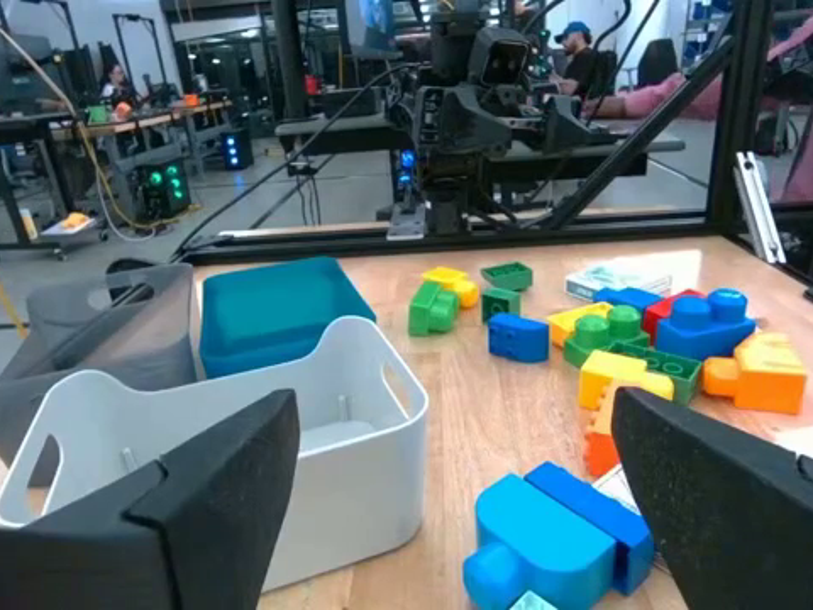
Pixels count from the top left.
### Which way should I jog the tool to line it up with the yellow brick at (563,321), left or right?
right

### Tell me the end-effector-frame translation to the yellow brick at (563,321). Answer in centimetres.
12.8 right, then 11.4 down, then 34.2 forward

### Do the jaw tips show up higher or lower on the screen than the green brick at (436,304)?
Lower.

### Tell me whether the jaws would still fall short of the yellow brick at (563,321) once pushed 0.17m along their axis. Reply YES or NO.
YES.

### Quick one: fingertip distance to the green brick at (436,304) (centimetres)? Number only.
41.7

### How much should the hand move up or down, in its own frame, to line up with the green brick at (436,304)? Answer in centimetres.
11.8 down

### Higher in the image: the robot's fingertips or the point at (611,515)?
The robot's fingertips.

